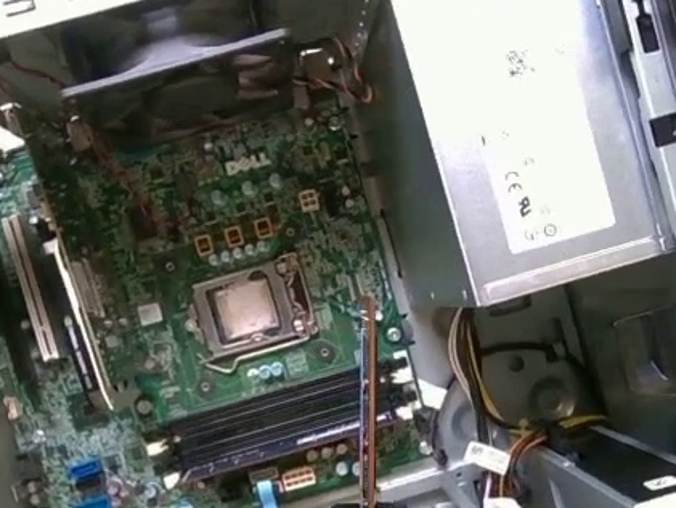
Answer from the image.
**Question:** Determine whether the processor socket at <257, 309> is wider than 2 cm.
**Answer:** yes

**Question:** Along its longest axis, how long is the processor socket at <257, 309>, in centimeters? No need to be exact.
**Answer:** I'd say 7 cm.

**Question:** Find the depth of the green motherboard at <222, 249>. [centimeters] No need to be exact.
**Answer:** Its depth is about 38 cm.

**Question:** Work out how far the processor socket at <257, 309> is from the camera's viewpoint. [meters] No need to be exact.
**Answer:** The processor socket at <257, 309> sits about 0.38 m away.

